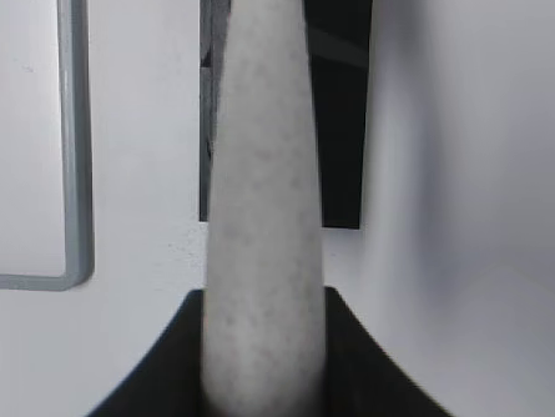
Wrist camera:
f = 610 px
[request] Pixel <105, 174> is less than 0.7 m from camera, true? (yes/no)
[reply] Yes.
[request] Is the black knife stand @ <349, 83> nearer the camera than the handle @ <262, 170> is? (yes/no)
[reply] No.
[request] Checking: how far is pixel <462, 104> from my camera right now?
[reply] 0.282 m.
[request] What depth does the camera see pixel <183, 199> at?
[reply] 0.302 m.
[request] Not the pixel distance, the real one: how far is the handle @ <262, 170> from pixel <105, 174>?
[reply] 0.230 m.
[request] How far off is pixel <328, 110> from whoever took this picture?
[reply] 0.283 m.
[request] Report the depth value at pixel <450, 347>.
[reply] 0.303 m.
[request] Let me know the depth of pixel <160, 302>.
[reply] 0.312 m.
